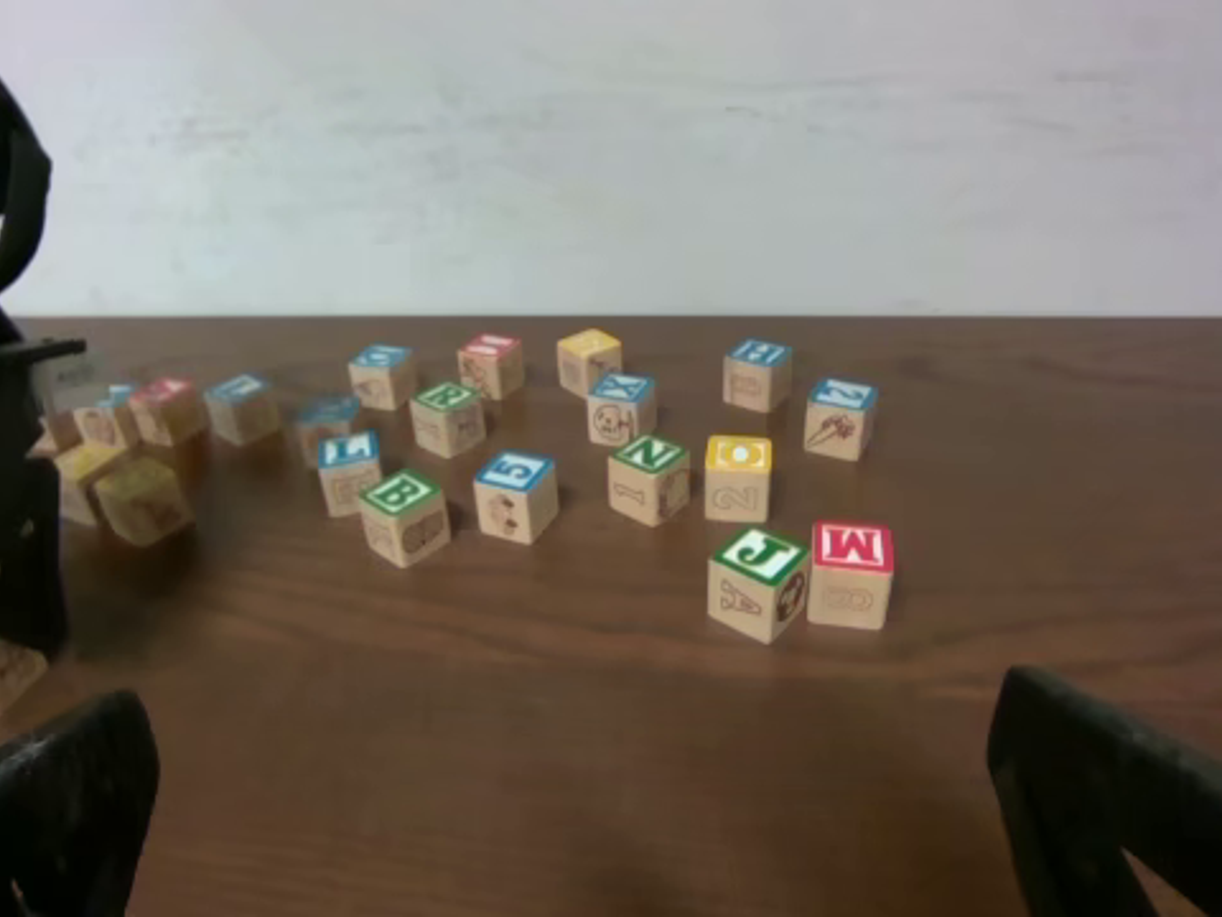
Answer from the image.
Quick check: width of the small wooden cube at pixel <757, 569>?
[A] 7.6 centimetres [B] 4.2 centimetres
B

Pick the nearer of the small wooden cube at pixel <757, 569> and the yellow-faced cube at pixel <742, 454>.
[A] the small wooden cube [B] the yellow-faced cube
A

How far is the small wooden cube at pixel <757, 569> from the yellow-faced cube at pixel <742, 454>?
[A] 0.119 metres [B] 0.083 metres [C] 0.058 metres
B

